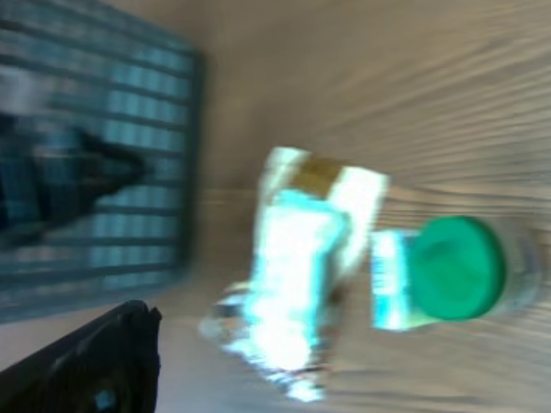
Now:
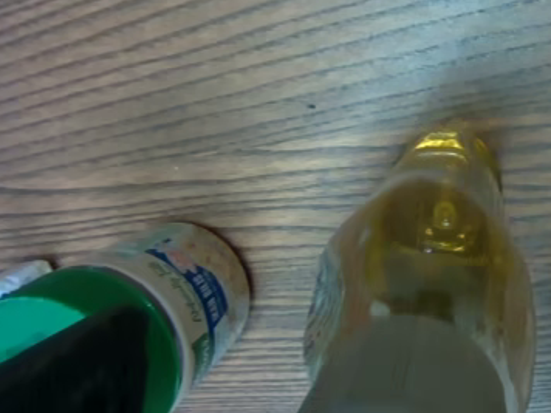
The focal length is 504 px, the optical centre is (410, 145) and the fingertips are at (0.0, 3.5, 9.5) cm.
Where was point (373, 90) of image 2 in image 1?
out of view
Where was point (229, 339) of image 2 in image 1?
[529, 295]
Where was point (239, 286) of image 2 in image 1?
[540, 264]
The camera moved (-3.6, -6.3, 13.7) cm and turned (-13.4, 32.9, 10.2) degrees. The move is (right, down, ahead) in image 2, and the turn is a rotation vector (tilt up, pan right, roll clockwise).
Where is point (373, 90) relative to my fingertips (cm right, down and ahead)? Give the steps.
In image 1: out of view, so can't triangulate
Depth by eye ≈ 21.5 cm
Right of the camera = (x − centre x) × depth ÷ focal length = (373 − 410) × 21.5 ÷ 504 = -1.6 cm
Down from the camera = (y − centre y) × depth ÷ focal length = (90 − 145) × 21.5 ÷ 504 = -2.3 cm
Offset = (right, down, depth) − fingertips = (-1.6, -2.3, 21.5) − (0.0, 3.5, 9.5) = (-1.6, -5.8, 12.0) cm
Between the fingers? no
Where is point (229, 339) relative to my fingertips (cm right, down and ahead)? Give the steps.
In image 1: (529, 295)
Lens distortion: small
Without the rotation = (529, 295) rotated by (13.4, -32.9, -10.2) degrees = (246, 176)
Shift in y = 176 − 339 = -163 px
Pixels from centre = 176 − 145 = 31 px
Depth = (focal length × move down − pixels from centre × move ahead) ÷ shift = (504 × (-6.3) − 31 × 13.7) ÷ (-163) = (-3175.2 − 424.7) ÷ (-163) = -3599.9 ÷ (-163) = 22.1 cm
Right of the camera = (x − centre x) × depth ÷ focal length = (229 − 410) × 22.1 ÷ 504 = -7.9 cm
Down from the camera = (y − centre y) × depth ÷ focal length = (339 − 145) × 22.1 ÷ 504 = 8.5 cm
Offset = (right, down, depth) − fingertips = (-7.9, 8.5, 22.1) − (0.0, 3.5, 9.5) = (-7.9, 5.0, 12.6) cm
Between the fingers? no
